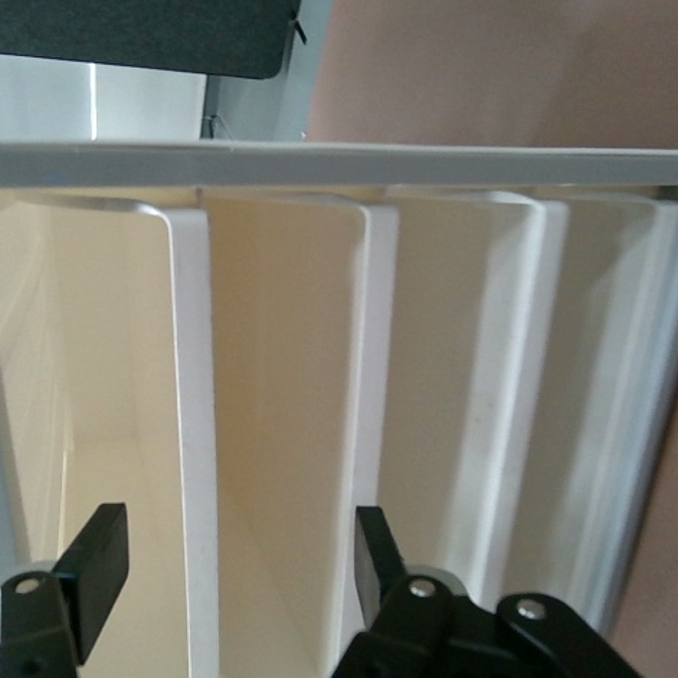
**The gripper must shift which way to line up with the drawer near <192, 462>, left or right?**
Going by the photo, left.

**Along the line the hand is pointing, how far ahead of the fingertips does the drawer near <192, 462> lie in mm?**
30 mm more.

